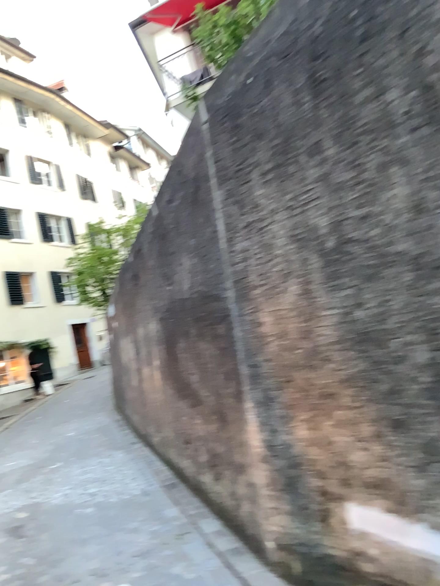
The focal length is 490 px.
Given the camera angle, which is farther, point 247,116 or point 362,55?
point 247,116

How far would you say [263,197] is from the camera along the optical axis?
253cm

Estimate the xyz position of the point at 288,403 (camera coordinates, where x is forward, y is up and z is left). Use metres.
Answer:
(2.43, -0.58, -0.35)

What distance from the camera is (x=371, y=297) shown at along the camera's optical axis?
6.34 ft

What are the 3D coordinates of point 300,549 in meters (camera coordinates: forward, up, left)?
(2.40, -1.29, -0.40)

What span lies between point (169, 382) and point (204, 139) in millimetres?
2457

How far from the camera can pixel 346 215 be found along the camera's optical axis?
2.03 metres

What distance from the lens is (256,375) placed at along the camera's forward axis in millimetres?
2682

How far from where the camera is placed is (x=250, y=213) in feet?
8.70

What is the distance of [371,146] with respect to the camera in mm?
1891

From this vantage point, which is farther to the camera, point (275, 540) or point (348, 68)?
point (275, 540)

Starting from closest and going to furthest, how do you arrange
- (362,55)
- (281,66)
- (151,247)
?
(362,55), (281,66), (151,247)

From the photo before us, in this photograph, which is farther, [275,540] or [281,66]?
[275,540]

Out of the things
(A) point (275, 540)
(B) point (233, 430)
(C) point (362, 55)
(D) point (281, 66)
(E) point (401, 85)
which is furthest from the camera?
(B) point (233, 430)

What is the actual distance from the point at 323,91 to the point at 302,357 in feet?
3.94

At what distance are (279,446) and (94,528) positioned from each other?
227 centimetres

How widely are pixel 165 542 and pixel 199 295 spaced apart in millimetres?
1747

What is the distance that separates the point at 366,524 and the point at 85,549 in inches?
96.4

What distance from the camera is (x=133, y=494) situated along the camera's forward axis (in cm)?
462

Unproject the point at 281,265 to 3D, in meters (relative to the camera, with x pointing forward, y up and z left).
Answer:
(2.43, 0.11, -0.31)

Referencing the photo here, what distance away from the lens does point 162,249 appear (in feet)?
14.7

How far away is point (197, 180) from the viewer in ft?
10.8

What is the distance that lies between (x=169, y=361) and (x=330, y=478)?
2.58 meters
